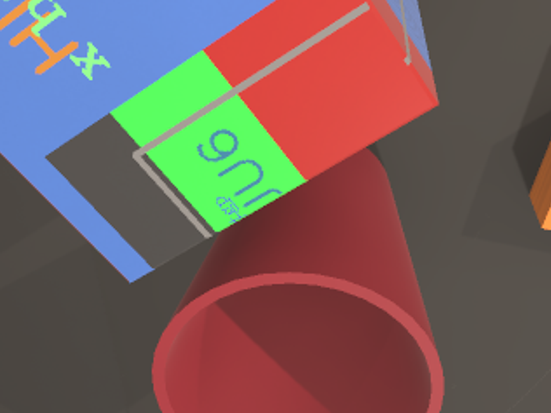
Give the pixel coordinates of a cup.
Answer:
(306,345)

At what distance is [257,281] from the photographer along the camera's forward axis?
160mm

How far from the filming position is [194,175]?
0.487 feet

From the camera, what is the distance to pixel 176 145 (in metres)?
0.145

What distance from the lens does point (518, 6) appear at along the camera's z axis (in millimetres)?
211

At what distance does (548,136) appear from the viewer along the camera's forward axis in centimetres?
23.3

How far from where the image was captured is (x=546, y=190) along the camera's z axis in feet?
0.750

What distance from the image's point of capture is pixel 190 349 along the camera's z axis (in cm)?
19.5

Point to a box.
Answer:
[135,27]

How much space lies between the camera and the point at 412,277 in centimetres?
18.4

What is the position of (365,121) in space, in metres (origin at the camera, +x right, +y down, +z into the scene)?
(0.018, -0.017, 0.138)
